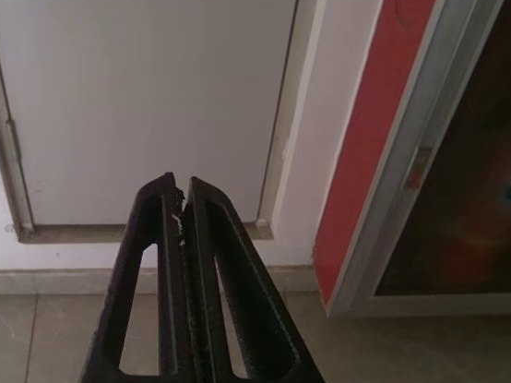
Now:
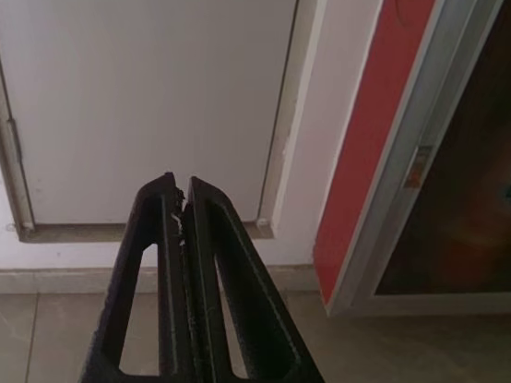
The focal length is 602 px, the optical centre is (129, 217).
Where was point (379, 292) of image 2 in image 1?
[379, 292]
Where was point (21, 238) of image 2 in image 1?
[20, 239]
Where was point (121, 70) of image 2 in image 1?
[120, 71]
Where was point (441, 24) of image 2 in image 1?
[441, 25]
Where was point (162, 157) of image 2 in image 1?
[161, 158]
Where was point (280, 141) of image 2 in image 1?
[280, 142]
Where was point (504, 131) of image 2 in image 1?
[503, 132]
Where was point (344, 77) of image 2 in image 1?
[344, 78]
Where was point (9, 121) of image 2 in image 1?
[8, 122]
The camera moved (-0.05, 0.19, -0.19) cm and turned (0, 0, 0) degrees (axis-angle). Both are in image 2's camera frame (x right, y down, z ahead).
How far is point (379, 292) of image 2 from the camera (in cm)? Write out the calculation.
Same point in image 1: (379, 292)
Lens distortion: small
Corrected for the turn = (379, 292) rotated by (0, 0, 0) degrees = (379, 292)
Shift in x = 379 - 379 = 0 px, too small to triangulate
Estimated depth ≈ 115.4 cm
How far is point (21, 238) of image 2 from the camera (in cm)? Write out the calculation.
Same point in image 1: (20, 239)
Lens distortion: small
Corrected for the turn = (20, 239) rotated by (0, 0, 0) degrees = (20, 239)
Shift in x = 20 - 21 = -1 px, too small to triangulate
Estimated depth ≈ 132.7 cm
